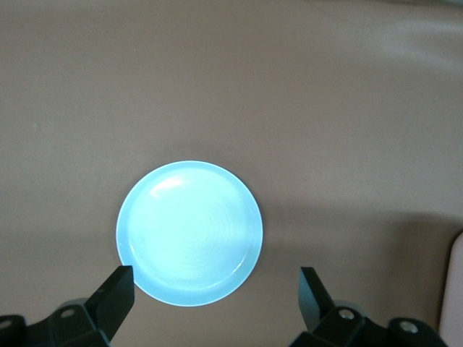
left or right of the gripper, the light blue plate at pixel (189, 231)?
Left.
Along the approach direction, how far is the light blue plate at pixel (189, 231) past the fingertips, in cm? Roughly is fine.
Around 20 centimeters.
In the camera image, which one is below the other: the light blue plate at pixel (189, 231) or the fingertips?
The fingertips.
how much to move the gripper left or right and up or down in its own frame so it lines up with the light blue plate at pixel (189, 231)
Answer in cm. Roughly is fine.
Left by 5 centimeters and down by 3 centimeters.
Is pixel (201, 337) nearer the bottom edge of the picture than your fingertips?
Yes.
